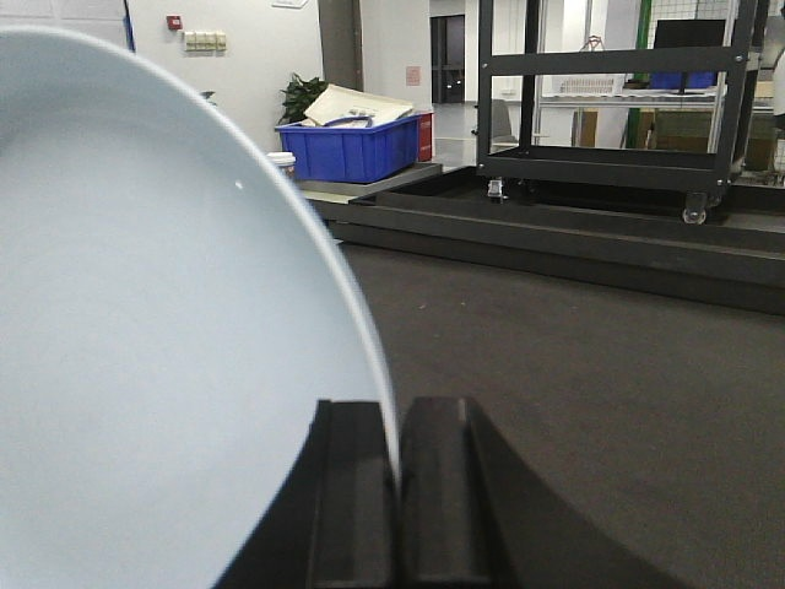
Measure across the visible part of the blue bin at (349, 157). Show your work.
Actual size ~ 15.2 cm
Opposite edges: (348, 128), (351, 182)
Apparent size = sqrt((351 - 348)**2 + (182 - 128)**2) = 54 px
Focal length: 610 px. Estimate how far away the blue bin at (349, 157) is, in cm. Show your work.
Depth = focal length * actual size / apparent size = 610 * 15.2 / 54 = 171.7 cm
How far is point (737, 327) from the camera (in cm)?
80.3
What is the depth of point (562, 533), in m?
0.074
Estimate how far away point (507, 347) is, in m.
0.784
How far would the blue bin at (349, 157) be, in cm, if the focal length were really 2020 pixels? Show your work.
Depth = focal length * actual size / apparent size = 2020 * 15.2 / 54 = 568.6 cm
